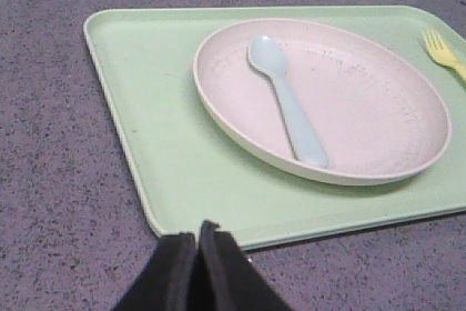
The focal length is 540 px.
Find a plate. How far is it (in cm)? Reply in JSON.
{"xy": [378, 116], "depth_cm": 43.8}
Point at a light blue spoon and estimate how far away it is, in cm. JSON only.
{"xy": [265, 56], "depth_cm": 46.5}
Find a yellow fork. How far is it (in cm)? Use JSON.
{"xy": [441, 52], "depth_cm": 53.8}
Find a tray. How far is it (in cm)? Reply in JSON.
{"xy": [193, 174], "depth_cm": 36.3}
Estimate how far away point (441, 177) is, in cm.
40.2
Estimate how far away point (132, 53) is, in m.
0.457
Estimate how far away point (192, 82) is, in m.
0.441
